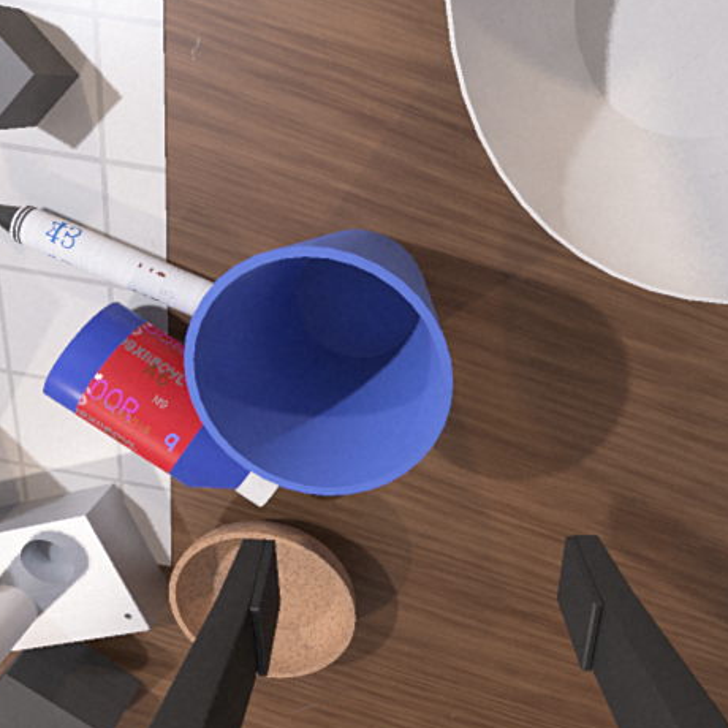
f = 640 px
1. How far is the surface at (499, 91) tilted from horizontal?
60 deg
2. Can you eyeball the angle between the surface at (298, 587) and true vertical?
90 deg
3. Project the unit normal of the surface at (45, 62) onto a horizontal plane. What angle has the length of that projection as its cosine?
0 deg
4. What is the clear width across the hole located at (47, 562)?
3 cm
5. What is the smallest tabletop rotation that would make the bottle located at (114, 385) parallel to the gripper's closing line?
36 deg
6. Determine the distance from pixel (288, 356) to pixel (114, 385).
7 cm
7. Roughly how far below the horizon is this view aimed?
65 deg
